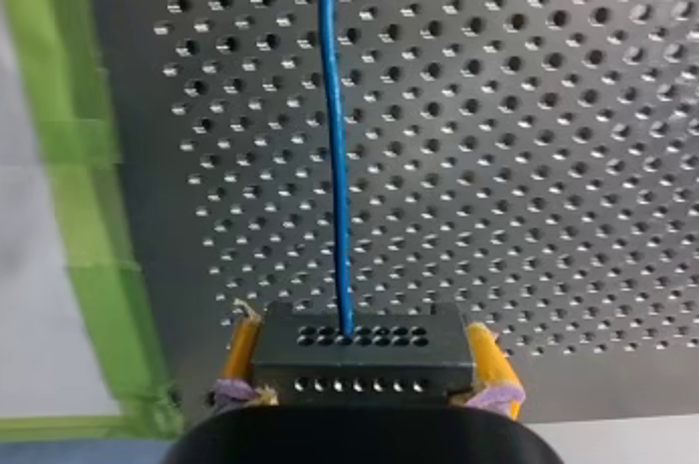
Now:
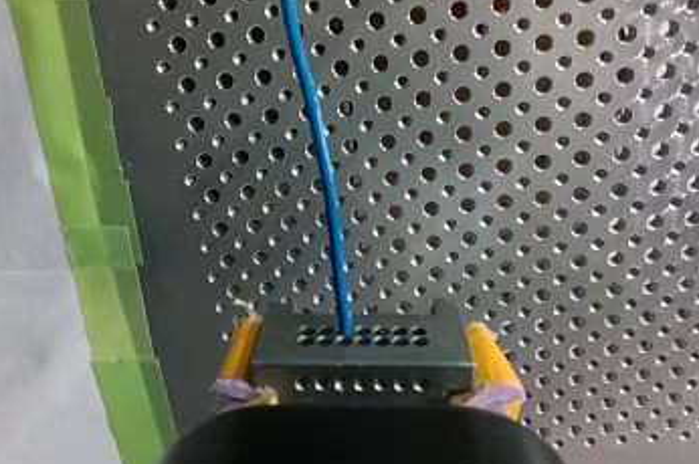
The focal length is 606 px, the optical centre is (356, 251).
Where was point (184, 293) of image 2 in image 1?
[166, 197]
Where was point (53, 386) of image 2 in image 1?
[26, 289]
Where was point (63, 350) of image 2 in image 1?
[36, 252]
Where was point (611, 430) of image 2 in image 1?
[589, 347]
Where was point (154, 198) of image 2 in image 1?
[133, 92]
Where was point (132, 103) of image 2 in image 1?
out of view
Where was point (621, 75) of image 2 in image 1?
out of view
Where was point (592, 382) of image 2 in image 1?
[577, 300]
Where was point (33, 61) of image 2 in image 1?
out of view
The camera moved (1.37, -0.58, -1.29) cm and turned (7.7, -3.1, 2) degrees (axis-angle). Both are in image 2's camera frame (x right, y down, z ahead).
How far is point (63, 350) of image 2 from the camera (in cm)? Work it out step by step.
Same point in image 1: (36, 252)
Lens distortion: small
Without the rotation = (36, 252) rotated by (-7.7, 3.1, -2) degrees = (75, 343)
Parallax in x = 75 - 63 = 12 px
Pixels from centre = 75 - 356 = -281 px
Depth = (focal length * move right - pixels from centre * move ahead) / parallax = (606 * 1.37 - (-281) * (-1.29)) / 12 = (830.22 - 362.49) / 12 = 467.73 / 12 = 39.0 cm
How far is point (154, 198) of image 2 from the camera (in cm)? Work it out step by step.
Same point in image 1: (133, 92)
Lens distortion: small
Without the rotation = (133, 92) rotated by (-7.7, 3.1, -2) degrees = (171, 186)
Parallax in x = 171 - 154 = 17 px
Pixels from centre = 171 - 356 = -185 px
Depth = (focal length * move right - pixels from centre * move ahead) / parallax = (606 * 1.37 - (-185) * (-1.29)) / 17 = (830.22 - 238.65) / 17 = 591.57 / 17 = 34.8 cm
